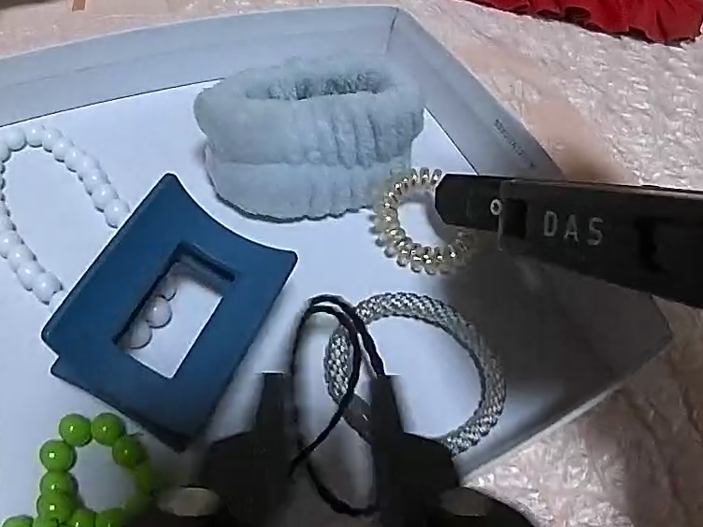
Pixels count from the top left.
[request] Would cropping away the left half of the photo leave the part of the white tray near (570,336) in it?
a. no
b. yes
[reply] b. yes
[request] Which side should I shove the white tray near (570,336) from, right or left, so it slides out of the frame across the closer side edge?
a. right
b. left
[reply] b. left
